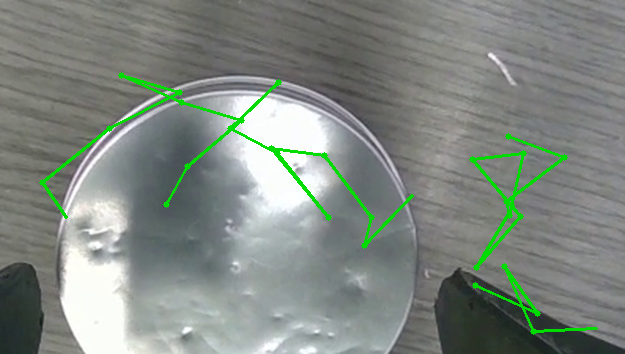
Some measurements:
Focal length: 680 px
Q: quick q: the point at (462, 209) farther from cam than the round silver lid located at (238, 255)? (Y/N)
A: Y
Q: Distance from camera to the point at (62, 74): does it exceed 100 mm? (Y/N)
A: Y
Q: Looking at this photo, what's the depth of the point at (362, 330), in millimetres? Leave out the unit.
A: 144
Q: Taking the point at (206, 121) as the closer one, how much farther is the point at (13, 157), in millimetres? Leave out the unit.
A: 22
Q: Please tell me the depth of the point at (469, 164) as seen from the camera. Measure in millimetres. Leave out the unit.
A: 165
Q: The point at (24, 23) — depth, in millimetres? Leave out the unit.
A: 146
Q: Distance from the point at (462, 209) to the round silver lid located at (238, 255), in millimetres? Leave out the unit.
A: 60
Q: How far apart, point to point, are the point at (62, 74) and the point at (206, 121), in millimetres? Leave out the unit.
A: 43
